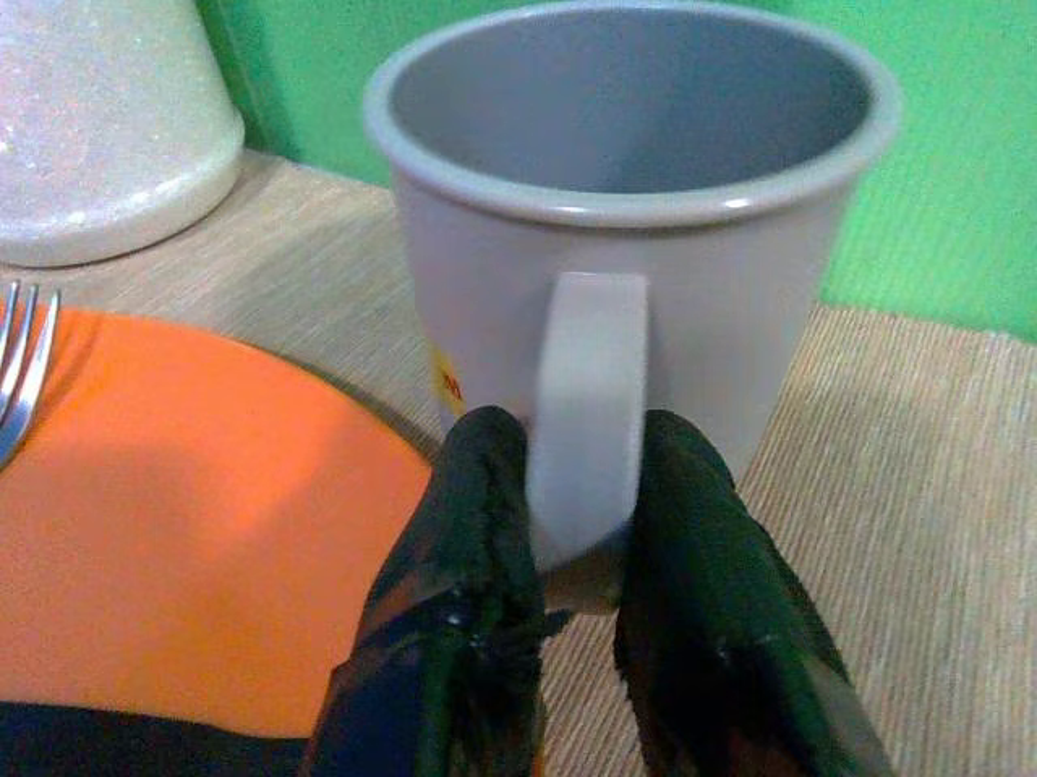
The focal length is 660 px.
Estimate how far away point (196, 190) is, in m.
0.236
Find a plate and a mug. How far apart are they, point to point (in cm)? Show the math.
Plate: at (206, 505), depth ~ 15.7 cm
Mug: at (592, 214), depth ~ 8.1 cm
Difference in the image plane ~ 9.7 cm
Depth difference = 15.7 - 8.1 = 7.6 cm
Distance = sqrt(difference in the image plane**2 + depth difference**2) = sqrt(9.7**2 + 7.6**2) = 12.3 cm
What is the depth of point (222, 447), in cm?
16.7
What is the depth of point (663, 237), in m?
0.083
